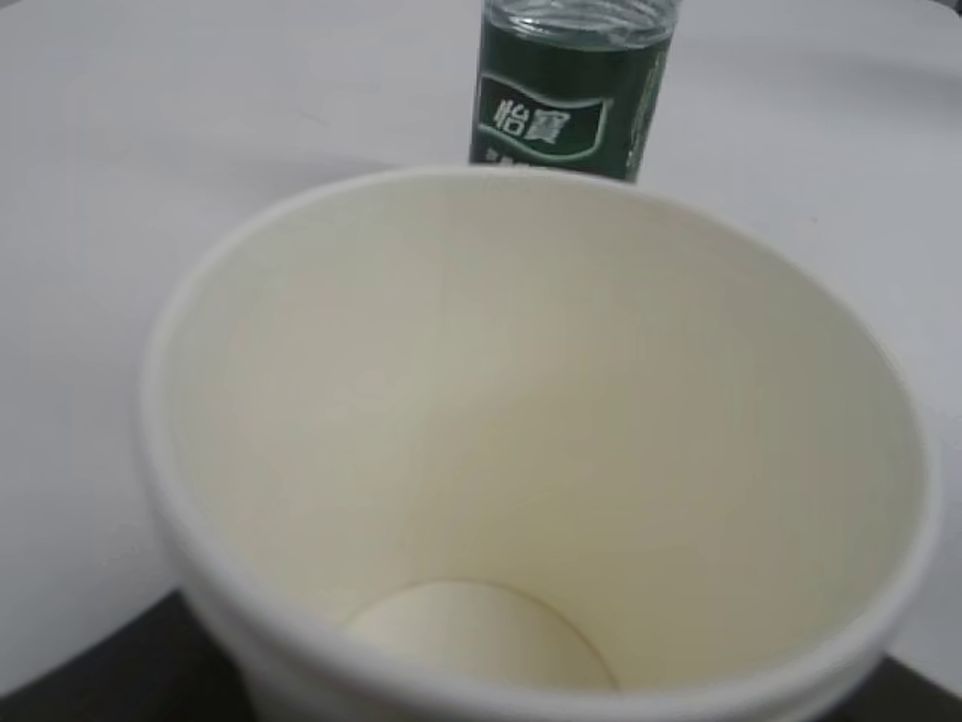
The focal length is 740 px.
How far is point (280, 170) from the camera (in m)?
0.297
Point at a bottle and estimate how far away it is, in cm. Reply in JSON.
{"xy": [571, 91], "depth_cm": 20.6}
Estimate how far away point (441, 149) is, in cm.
32.2
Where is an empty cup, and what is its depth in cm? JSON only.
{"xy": [541, 453], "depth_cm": 12.9}
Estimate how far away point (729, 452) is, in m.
0.104
